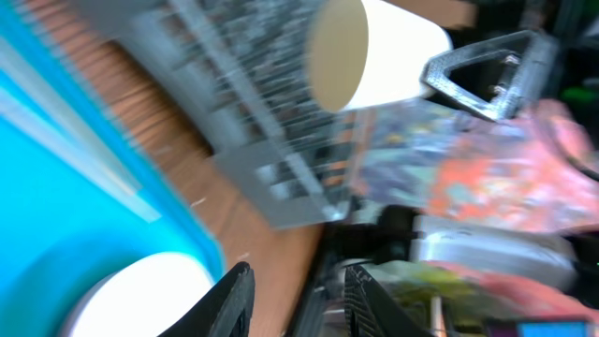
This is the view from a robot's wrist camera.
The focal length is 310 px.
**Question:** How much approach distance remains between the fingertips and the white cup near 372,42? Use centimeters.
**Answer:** About 11.8 centimeters along the axis.

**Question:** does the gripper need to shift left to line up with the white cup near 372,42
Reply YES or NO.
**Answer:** NO

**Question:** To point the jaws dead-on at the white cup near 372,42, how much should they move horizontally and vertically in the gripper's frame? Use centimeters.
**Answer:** It's 4.2 centimeters right and 6.1 centimeters up.

